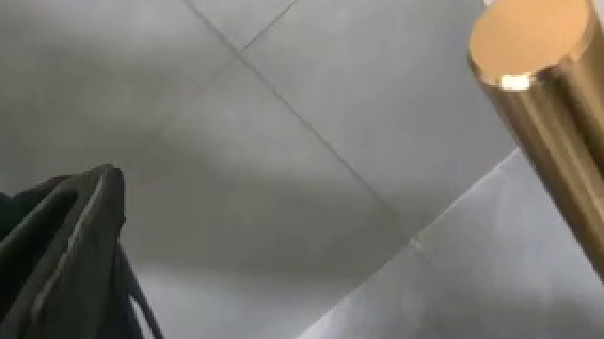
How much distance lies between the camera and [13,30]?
57.5 centimetres

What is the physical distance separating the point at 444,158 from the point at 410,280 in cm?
17.7

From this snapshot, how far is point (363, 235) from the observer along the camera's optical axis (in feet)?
2.80

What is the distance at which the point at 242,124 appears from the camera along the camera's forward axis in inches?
27.55

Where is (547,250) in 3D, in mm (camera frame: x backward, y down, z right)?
(-795, 95, 288)

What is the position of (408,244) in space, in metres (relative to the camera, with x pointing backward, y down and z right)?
(-0.888, 0.096, 0.139)

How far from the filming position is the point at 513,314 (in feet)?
2.58

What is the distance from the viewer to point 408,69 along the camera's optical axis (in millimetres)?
697

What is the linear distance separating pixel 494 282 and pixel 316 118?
0.30 meters

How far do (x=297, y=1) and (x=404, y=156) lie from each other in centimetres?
25.3

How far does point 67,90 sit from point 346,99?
266 millimetres

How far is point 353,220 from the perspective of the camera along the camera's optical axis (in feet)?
2.74

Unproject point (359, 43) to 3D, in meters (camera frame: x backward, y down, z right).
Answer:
(-0.664, -0.119, 0.056)

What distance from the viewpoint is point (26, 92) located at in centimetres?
61.3

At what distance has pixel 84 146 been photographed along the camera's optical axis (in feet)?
2.17

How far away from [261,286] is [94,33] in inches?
15.27

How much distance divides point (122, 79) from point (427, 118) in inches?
12.75

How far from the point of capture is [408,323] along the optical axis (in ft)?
2.85
